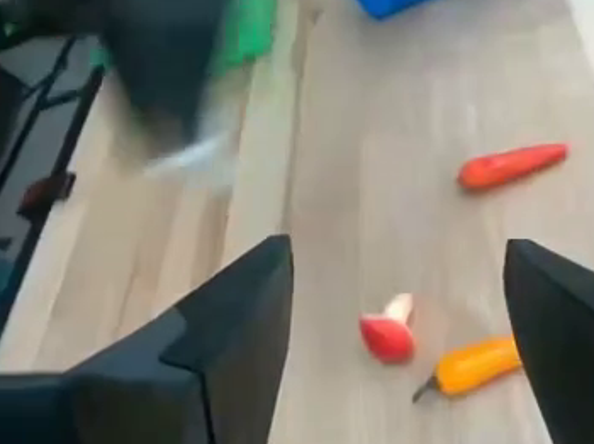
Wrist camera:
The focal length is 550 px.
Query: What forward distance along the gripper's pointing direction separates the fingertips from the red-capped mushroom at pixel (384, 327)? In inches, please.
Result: Approx. 4.4 in.
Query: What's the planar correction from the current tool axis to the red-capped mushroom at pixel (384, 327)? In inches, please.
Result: 0.2 in to the right; 3.9 in down.
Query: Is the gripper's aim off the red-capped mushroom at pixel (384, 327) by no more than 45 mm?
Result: No.
